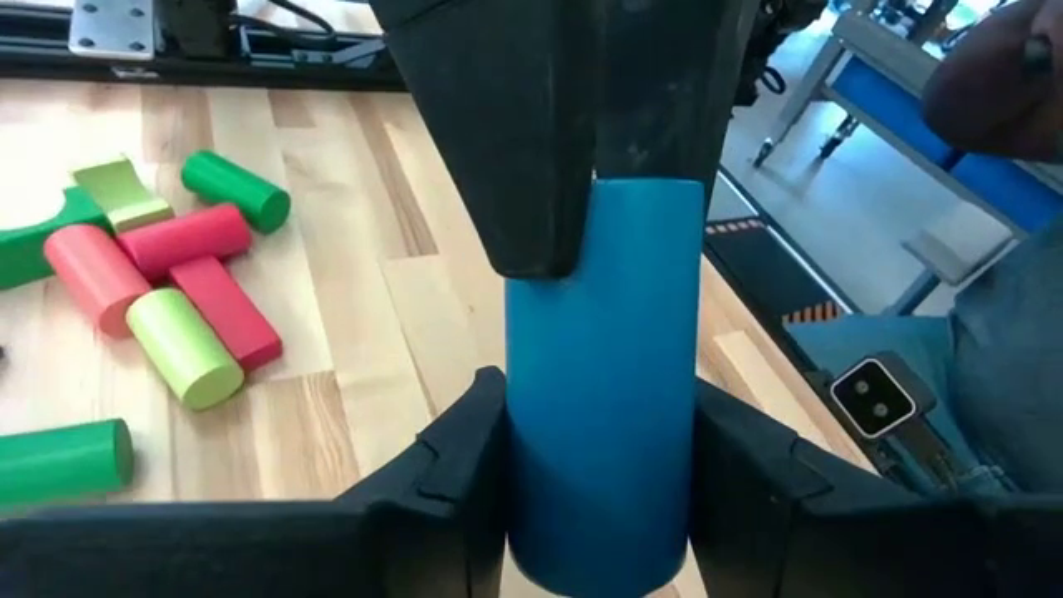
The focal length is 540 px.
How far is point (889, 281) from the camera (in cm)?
205.5
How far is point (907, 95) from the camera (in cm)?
185.1
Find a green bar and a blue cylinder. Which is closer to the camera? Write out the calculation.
Green bar: at (223, 183), depth ≈ 33.6 cm
Blue cylinder: at (600, 324), depth ≈ 7.4 cm
Comparison: 7.4 < 33.6
Closer to the camera: blue cylinder
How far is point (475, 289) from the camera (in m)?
0.372
